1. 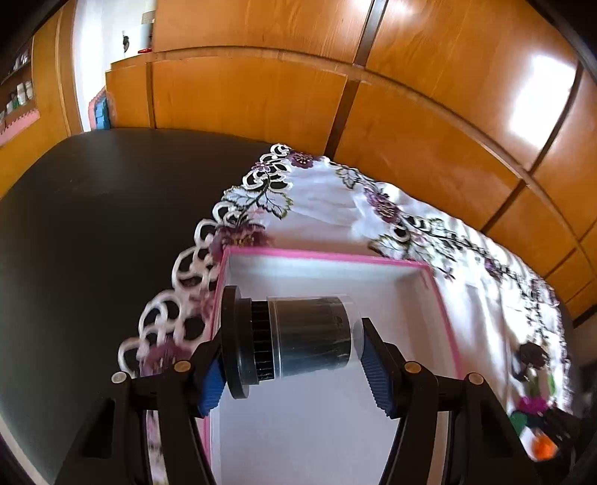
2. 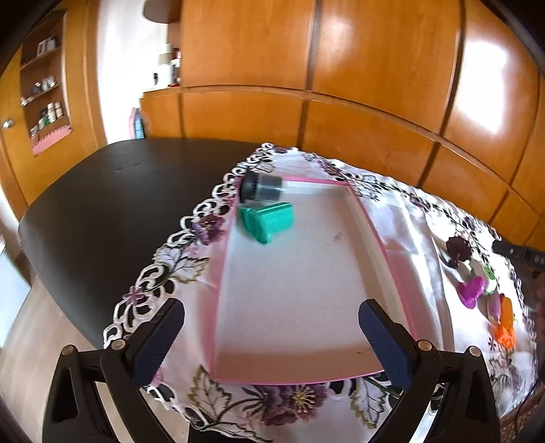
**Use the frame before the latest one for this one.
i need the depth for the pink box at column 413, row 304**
About 20.0cm

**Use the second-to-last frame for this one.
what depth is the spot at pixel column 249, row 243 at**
About 21.0cm

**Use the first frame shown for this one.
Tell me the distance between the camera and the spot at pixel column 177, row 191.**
About 24.2cm

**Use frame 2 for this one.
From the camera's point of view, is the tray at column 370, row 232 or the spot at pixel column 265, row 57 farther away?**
The spot at pixel column 265, row 57

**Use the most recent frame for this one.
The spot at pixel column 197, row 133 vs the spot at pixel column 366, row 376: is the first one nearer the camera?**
No

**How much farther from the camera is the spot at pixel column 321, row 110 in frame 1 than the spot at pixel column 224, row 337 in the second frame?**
13.1cm

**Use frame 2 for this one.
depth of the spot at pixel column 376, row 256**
About 24.8cm

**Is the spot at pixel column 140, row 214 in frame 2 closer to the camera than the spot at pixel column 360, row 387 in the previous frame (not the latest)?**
No

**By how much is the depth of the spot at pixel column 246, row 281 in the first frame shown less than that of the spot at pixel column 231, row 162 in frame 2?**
25.2cm

